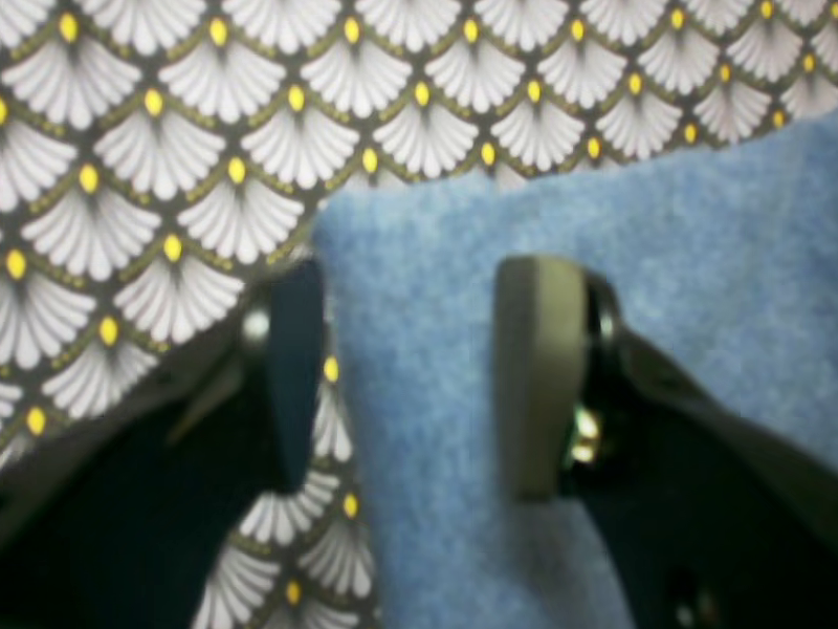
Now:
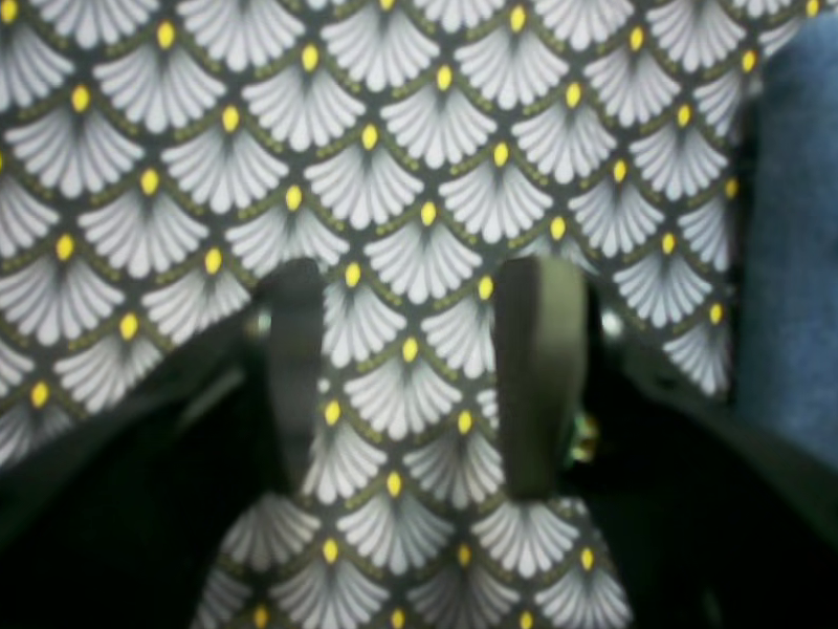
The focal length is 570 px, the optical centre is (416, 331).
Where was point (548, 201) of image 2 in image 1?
hidden
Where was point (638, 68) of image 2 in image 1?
[181, 272]
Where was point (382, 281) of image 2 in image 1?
out of view
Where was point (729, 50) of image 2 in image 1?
[287, 221]
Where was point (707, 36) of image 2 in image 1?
[257, 213]
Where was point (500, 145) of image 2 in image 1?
[29, 407]
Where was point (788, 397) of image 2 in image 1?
[409, 612]
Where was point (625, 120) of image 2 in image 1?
[179, 334]
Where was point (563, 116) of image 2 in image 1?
[100, 353]
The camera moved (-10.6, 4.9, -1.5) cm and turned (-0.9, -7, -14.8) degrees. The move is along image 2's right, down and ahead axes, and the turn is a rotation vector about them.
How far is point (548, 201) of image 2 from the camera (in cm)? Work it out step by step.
Match in image 1: hidden, so can't triangulate
Depth by eye: about 17.1 cm
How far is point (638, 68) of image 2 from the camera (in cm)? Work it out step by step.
Match in image 1: (181, 272)
Lens distortion: small
With the camera's turn undone = (181, 272) rotated by (0.9, 7, 14.8) degrees = (281, 218)
Shift in x = 281 - 638 = -357 px
Pixels from centre = 281 - 416 = -135 px
Depth = (focal length * move right - pixels from centre * move ahead) / shift = (570 * (-10.6) - (-135) * (-1.5)) / (-357) = (-6042 - 202.5) / (-357) = -6244.5 / (-357) = 17.5 cm
